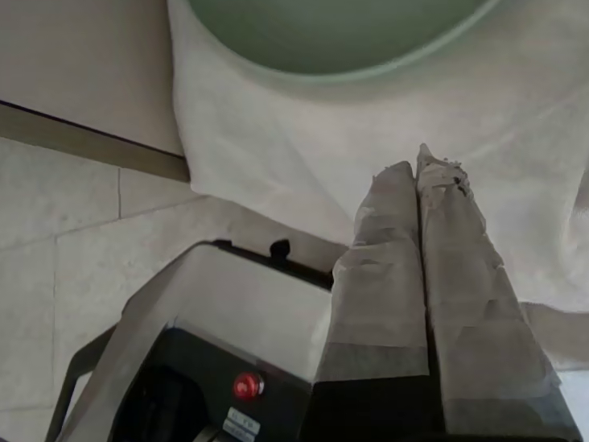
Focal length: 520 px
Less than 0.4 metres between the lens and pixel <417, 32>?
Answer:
Yes
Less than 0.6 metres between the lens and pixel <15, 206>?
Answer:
No
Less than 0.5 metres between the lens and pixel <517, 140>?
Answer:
Yes
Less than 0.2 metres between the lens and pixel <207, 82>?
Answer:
No
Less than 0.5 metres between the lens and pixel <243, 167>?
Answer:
Yes
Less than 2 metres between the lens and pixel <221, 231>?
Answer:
Yes
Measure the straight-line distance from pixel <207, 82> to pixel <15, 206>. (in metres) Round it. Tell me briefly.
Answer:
Somewhere around 1.17 metres.
